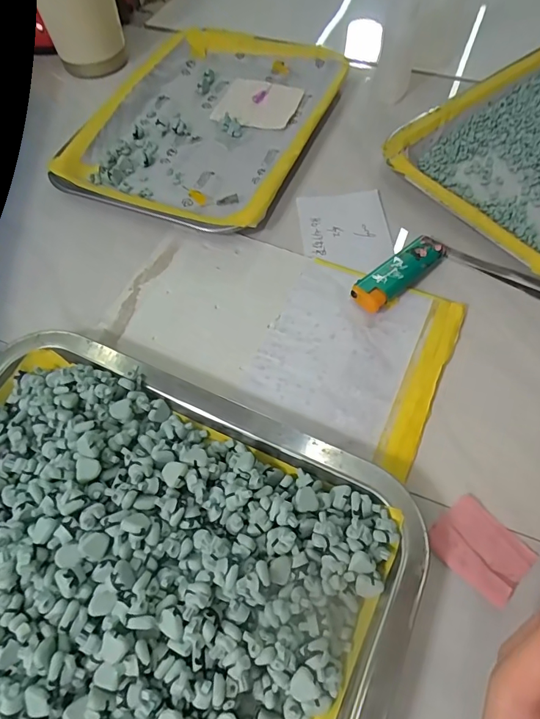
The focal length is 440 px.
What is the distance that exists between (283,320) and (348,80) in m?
0.284

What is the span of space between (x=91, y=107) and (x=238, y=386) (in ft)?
1.167

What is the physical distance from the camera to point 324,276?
1.010 ft

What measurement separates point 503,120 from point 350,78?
0.146 metres

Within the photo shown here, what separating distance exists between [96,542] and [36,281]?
203 mm

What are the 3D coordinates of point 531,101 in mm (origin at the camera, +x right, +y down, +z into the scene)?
(227, -224, 384)

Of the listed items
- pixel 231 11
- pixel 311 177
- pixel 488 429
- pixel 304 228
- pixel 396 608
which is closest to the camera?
pixel 396 608

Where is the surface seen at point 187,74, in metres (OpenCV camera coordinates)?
(-0.084, -0.291, 0.452)

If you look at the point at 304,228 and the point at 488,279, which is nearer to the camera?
the point at 488,279

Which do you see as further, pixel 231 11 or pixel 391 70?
pixel 231 11

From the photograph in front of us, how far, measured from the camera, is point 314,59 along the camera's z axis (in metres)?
0.433

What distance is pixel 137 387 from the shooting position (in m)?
0.248

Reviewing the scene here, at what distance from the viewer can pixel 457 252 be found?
0.315m

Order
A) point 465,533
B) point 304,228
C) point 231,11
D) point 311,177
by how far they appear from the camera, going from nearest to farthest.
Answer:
point 465,533, point 304,228, point 311,177, point 231,11

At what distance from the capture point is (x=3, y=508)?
21.9 centimetres

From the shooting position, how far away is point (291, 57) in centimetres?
44.0

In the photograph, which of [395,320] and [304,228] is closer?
[395,320]

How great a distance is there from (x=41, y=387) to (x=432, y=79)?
44.4cm

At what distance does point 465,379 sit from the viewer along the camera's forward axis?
0.268m

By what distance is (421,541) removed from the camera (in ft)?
0.676

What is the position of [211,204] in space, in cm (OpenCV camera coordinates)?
(-4.6, -12.2, 34.9)

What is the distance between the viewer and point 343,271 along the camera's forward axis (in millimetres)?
309

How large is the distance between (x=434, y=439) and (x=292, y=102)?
1.099 ft
